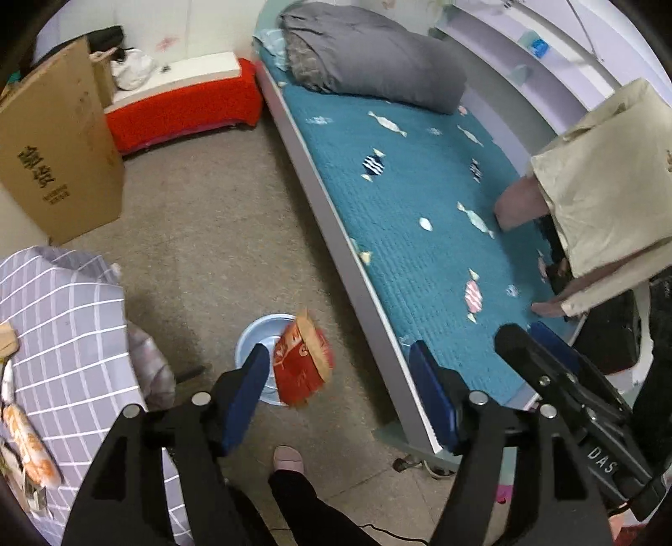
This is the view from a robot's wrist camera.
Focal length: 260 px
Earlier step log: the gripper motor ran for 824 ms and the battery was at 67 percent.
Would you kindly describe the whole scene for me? Black gripper arms with blue pads reach into a small bedroom with a concrete-like floor. A narrow bed with a patterned teal cover and a grey pillow is on the right, and a cardboard box and a table with a checked cloth are on the left. A red packet is above a round, pale container on the floor between them.
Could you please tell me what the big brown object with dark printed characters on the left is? A cardboard box.
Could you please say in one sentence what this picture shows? It shows a small room seen from above, with robot grippers in the foreground and furniture and household items around the floor.
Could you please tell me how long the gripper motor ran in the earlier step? 824 ms.
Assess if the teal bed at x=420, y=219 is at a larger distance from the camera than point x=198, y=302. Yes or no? No.
